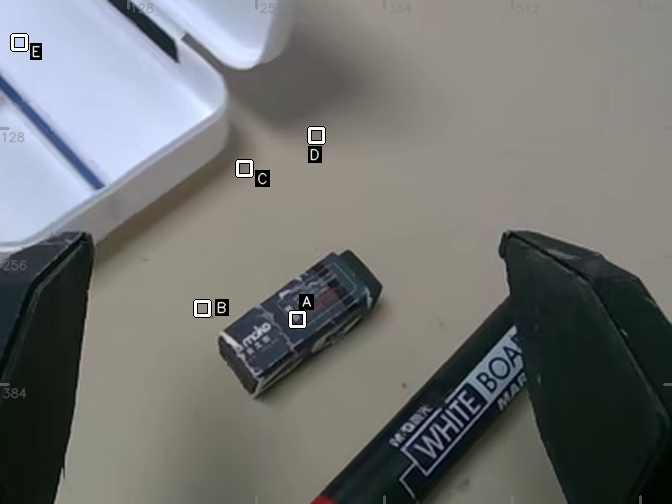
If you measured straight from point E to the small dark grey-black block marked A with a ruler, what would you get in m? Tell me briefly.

Estimated: 0.129 metres.

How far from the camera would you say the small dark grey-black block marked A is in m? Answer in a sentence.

I'd say 0.177 metres.

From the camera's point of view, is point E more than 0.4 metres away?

No.

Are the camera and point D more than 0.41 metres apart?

No.

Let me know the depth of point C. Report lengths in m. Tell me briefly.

Maybe 0.210 metres.

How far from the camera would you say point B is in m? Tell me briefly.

0.185 metres from the camera.

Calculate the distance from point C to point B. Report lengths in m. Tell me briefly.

Around 0.048 metres, point to point.

